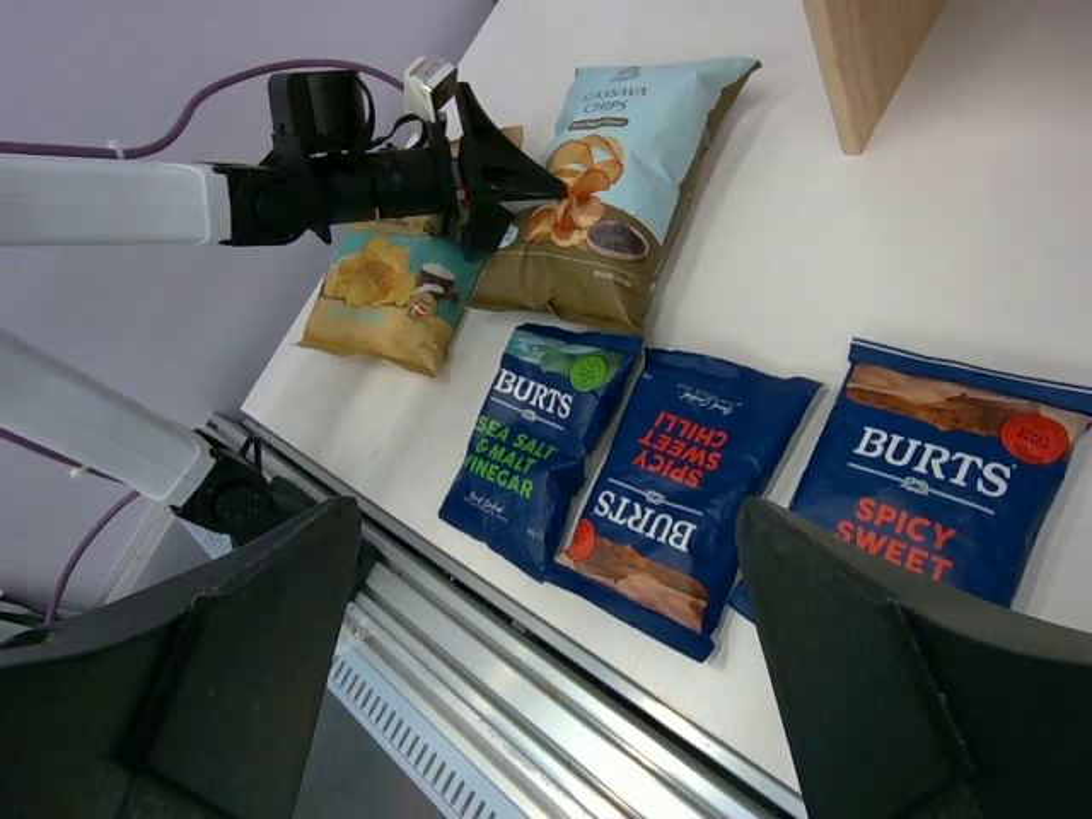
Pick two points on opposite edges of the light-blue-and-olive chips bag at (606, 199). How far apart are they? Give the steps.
Physical size ≈ 23.8 cm
Edge pixels: (556, 313), (666, 64)
Size in the image = √((666 - 556)² + (313 - 64)²) = 272 px
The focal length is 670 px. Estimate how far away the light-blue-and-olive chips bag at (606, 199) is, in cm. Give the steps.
Distance from the camera = focal length · physical size / size in the image = 670 · 23.8 / 272 = 58.6 cm
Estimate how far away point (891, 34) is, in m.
0.480
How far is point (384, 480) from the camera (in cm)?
64.7
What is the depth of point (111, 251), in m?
0.734
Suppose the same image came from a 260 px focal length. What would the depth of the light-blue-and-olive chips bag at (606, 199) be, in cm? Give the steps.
Distance from the camera = focal length · physical size / size in the image = 260 · 23.8 / 272 = 22.8 cm
